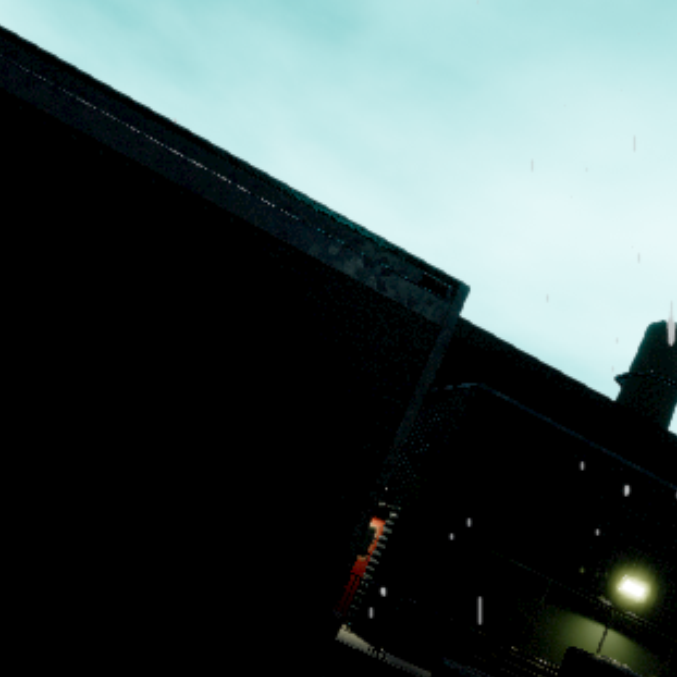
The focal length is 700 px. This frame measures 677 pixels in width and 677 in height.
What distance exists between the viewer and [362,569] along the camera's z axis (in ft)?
46.8

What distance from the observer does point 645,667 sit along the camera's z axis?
14.3 m

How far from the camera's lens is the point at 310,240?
3.06 meters

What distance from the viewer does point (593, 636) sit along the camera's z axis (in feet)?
46.0

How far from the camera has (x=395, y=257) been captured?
326 cm
